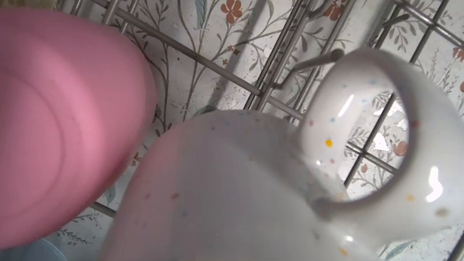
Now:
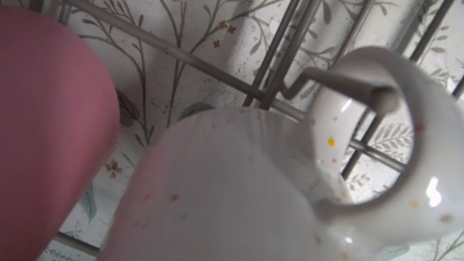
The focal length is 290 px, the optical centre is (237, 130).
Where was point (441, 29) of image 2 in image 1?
hidden
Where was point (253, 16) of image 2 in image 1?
[252, 43]
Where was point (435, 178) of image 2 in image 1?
moved
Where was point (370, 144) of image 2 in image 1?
hidden
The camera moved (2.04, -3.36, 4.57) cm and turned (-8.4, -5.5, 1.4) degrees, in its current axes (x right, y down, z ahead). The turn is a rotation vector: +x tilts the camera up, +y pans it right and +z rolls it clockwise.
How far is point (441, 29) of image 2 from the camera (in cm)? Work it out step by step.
Match in image 1: hidden, so can't triangulate
Depth ≈ 15.3 cm
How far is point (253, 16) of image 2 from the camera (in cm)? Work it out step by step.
Match in image 1: (252, 43)
Lens distortion: small, but non-square pixels can throw off triangulation
Depth ≈ 15.4 cm
